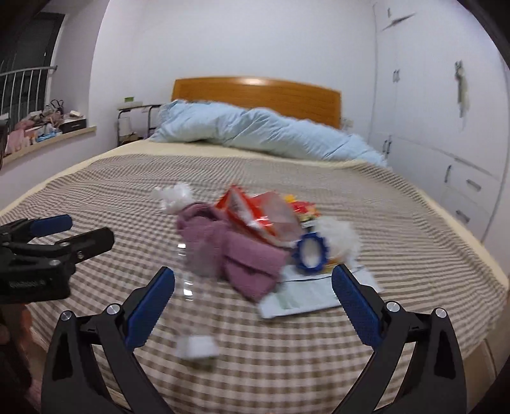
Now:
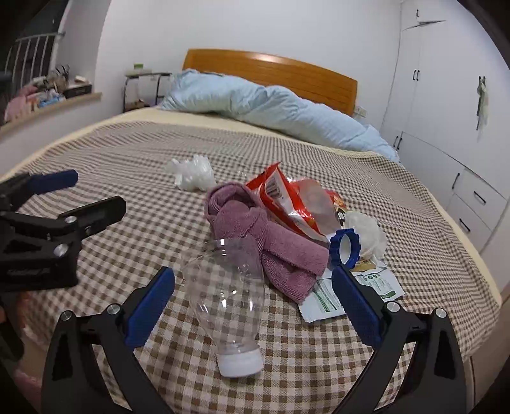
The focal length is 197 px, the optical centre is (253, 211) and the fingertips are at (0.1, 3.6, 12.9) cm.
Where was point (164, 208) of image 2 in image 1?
[149, 229]
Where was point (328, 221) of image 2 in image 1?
[293, 228]
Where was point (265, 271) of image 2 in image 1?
[225, 274]
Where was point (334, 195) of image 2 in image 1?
[307, 205]
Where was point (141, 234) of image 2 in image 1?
[129, 250]
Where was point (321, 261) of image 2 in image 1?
[276, 263]
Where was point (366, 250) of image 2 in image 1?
[337, 252]
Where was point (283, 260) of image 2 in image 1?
[241, 263]
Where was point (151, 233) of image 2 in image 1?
[137, 249]
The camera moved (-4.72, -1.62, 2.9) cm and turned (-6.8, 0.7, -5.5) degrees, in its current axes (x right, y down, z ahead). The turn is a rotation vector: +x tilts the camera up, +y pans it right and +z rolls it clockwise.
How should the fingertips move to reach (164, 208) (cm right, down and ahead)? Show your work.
Match in image 1: (149, 229)
Lens distortion: too large to triangulate
Estimated depth ~ 24.8 cm
Right of the camera ~ -12.0 cm
Down from the camera ~ -0.4 cm
From the fingertips = (right, down, depth) - fingertips = (-12.0, -0.4, 24.8) - (0.1, 3.6, 12.9) = (-12.1, -4.0, 11.9) cm
Is that point where the fingertips would close? no
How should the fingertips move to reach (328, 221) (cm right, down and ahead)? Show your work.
Match in image 1: (293, 228)
Lens distortion: too large to triangulate
Estimated depth ~ 23.1 cm
Right of the camera ~ 9.2 cm
Down from the camera ~ 1.3 cm
From the fingertips = (right, down, depth) - fingertips = (9.2, 1.3, 23.1) - (0.1, 3.6, 12.9) = (9.1, -2.3, 10.2) cm
Is that point where the fingertips would close? no
